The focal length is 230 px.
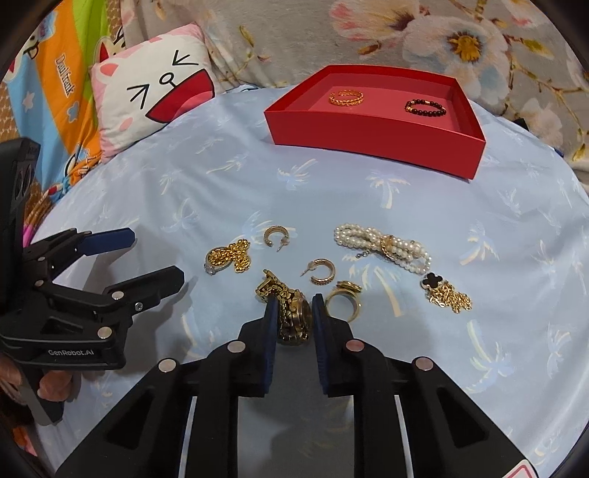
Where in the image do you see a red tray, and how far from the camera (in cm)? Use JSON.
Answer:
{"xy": [368, 128], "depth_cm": 19.3}

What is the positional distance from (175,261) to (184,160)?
0.619 feet

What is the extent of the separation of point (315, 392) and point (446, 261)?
12.1cm

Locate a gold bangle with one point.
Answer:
(346, 98)

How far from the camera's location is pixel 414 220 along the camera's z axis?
0.533 feet

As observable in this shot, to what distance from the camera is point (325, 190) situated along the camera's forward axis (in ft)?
0.64

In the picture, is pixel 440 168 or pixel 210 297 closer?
pixel 210 297

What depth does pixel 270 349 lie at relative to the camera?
81 mm

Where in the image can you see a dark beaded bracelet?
(425,107)

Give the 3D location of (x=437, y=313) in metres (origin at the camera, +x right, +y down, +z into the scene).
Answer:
(0.085, 0.040, 0.114)

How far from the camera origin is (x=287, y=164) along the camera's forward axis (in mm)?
230

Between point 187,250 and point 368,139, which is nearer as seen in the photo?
point 187,250

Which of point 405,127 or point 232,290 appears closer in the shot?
point 232,290

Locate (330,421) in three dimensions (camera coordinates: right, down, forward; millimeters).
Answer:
(17, 85, 87)

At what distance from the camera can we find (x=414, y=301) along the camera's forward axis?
0.400 feet

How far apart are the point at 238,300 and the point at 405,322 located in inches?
3.98

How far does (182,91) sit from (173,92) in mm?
23

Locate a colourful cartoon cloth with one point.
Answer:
(47, 92)

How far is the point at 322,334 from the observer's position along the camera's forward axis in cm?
8.8

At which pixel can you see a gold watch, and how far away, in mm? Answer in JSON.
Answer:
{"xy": [291, 312], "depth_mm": 118}

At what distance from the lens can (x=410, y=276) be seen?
134mm

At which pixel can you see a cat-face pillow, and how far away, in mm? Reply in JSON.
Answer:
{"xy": [154, 88], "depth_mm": 363}

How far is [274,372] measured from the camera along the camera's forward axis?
0.350ft
